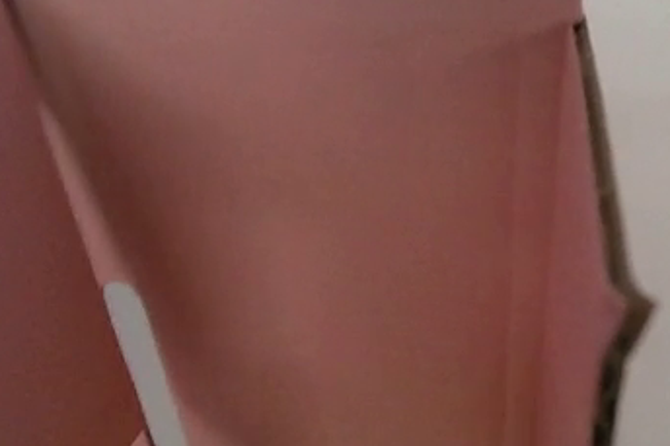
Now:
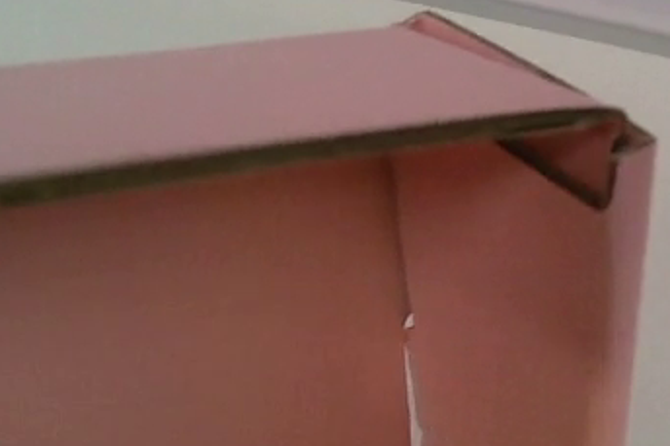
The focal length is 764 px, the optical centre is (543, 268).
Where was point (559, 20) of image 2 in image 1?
out of view
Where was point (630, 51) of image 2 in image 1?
out of view
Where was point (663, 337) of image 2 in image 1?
out of view
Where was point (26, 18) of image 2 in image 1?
out of view
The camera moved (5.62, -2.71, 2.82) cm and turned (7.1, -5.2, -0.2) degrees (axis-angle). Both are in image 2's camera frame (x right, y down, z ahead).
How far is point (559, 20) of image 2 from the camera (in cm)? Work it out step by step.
In image 1: out of view, so can't triangulate
Estimated depth ~ 47.8 cm
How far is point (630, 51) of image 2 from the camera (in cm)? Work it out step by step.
In image 1: out of view, so can't triangulate
Estimated depth ~ 46.1 cm
